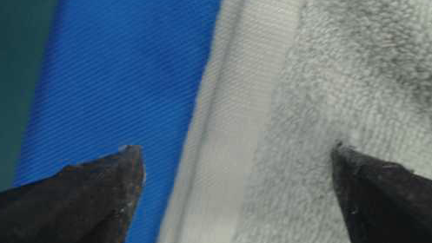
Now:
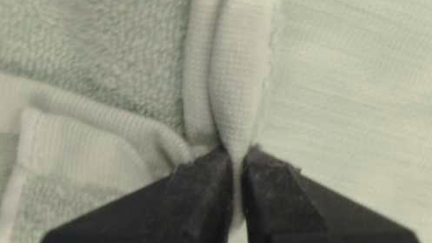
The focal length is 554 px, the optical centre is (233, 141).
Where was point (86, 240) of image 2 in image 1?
on the gripper
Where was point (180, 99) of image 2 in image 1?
out of view
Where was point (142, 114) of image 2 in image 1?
out of view
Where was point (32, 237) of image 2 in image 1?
out of view
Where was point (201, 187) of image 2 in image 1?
on the gripper
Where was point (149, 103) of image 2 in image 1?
out of view
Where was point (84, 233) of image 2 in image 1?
on the gripper
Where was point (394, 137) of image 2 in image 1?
out of view
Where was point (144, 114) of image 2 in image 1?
out of view
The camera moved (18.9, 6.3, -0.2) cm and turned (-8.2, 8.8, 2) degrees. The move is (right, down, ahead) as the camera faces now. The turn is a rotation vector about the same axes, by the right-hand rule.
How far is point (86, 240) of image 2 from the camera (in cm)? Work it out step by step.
Same point in image 1: it moves with the camera, so can't triangulate
Estimated depth ≈ 8.2 cm
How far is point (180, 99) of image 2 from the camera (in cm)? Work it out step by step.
Same point in image 1: out of view, so can't triangulate
Estimated depth ≈ 15.4 cm
